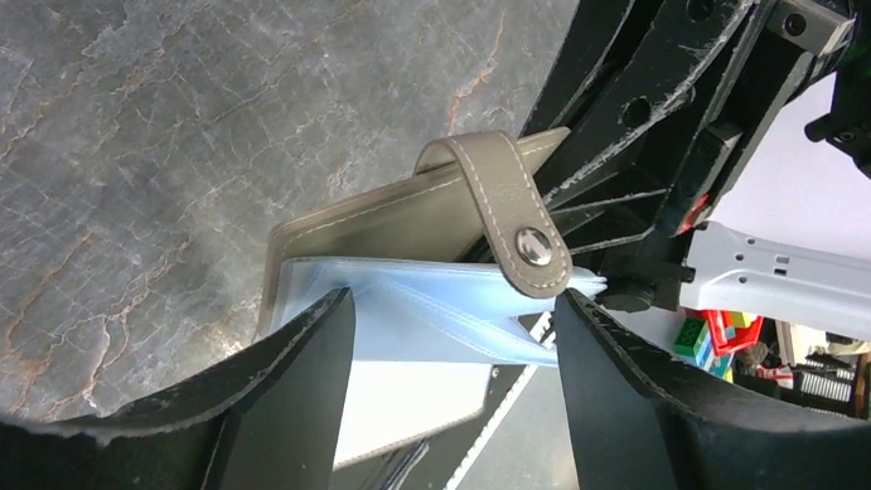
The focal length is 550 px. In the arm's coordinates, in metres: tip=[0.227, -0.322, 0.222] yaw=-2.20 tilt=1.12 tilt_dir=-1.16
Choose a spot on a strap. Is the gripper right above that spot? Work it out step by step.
Strap: at (524, 241)
Where the gripper would land: (449, 298)
Offset right in the picture ~ -0.012 m (measured parallel to the ground, though from here the point appears right of the landing spot)
Offset up in the picture ~ 0.016 m
Picture right, in the arm's axes = (cos(yaw), sin(yaw)) = (cos(-2.20), sin(-2.20)) = (-0.589, -0.808)
Picture up, in the arm's axes = (-sin(yaw), cos(yaw)) = (0.808, -0.589)
Move = offset right * picture right + offset up * picture up = -0.012 * (-0.589, -0.808) + 0.016 * (0.808, -0.589) = (0.020, 0.000) m
Goal = tip + move = (0.227, -0.322) + (0.020, 0.000) = (0.247, -0.322) m
Distance to move = sqrt(0.020**2 + 0.000**2) = 0.02000 m
Lined up (within 0.02 m)? 0.02000 >= 0.02, so no
